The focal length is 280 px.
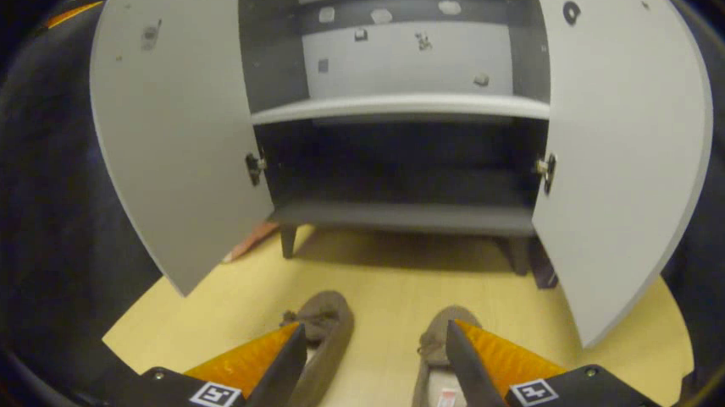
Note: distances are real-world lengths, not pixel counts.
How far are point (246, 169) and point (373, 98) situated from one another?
248mm

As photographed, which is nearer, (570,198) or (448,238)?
(570,198)

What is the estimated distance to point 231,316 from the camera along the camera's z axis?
0.395 meters

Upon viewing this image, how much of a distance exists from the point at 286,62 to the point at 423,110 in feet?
1.145

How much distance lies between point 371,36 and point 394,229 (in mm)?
491

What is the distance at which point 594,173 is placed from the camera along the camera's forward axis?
198mm

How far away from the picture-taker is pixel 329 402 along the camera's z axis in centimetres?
25.1

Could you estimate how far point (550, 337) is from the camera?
27.8cm

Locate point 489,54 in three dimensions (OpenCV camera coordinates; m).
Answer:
(0.275, -0.380, 0.467)

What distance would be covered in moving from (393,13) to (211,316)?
0.793 meters

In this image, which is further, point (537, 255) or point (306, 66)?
point (306, 66)

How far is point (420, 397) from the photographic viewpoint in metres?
0.229

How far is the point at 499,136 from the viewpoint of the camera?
0.543 meters

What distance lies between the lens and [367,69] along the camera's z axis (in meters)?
0.558

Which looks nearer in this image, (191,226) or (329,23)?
(191,226)

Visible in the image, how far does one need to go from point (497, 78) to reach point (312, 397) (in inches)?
29.17

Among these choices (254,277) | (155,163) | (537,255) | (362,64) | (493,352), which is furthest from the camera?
(362,64)

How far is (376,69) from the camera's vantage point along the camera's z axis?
0.554 m

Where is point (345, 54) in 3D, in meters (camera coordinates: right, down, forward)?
(-0.042, -0.397, 0.546)

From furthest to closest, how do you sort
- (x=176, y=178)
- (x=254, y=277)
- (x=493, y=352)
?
(x=254, y=277) → (x=176, y=178) → (x=493, y=352)

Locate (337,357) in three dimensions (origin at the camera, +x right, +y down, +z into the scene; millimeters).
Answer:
(-37, 239, 314)

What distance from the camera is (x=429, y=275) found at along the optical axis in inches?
17.35

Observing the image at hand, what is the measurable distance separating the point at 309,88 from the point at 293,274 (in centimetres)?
49.1
